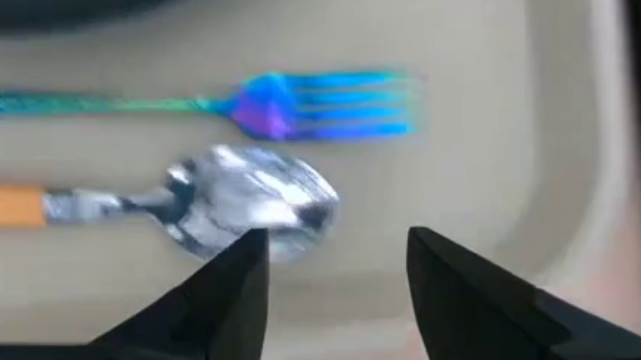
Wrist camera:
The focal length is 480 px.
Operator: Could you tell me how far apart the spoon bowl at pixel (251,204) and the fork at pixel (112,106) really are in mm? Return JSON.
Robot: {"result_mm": 61}
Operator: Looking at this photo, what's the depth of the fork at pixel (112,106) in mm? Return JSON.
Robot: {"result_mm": 165}
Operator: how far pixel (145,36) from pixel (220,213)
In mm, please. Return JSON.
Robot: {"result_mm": 70}
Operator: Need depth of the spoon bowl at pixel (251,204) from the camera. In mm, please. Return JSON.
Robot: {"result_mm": 171}
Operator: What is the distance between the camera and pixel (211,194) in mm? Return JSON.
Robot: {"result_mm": 171}
